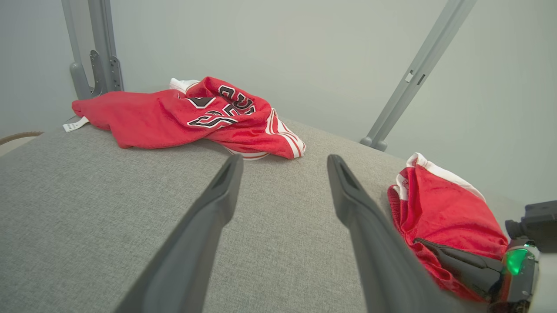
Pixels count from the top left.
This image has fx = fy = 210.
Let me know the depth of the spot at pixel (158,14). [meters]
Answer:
The spot at pixel (158,14) sits about 0.587 m away.
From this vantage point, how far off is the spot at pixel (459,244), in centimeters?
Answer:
The spot at pixel (459,244) sits about 23.9 cm away.
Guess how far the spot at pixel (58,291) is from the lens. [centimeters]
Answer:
Approximately 14.2 cm.
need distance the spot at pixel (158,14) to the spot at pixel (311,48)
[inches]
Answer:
roughly 17.6 in
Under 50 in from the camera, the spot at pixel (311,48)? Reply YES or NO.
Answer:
YES.
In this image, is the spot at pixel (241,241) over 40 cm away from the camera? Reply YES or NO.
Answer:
NO.
